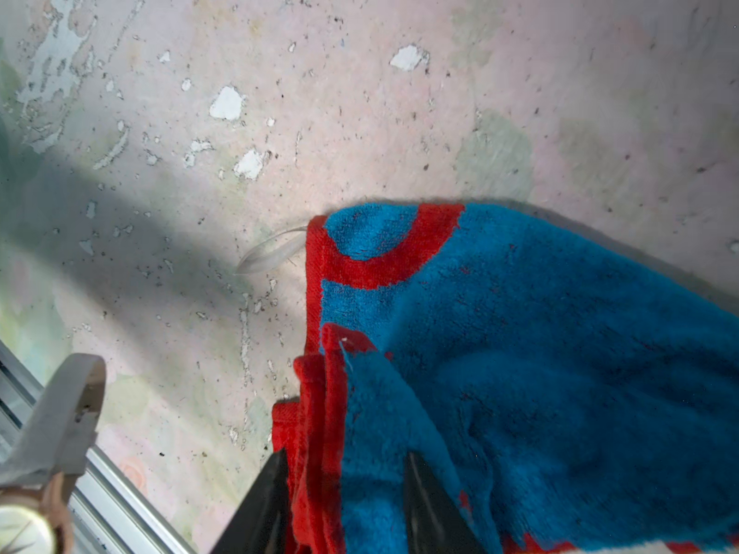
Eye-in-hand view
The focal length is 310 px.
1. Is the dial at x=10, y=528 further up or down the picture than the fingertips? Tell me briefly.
The dial at x=10, y=528 is further down in the picture.
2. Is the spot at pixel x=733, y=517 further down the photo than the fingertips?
Yes.
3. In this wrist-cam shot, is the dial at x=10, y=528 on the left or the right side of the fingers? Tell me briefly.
Easy: left.
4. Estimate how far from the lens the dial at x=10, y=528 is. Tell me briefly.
Maybe 7.8 centimetres.
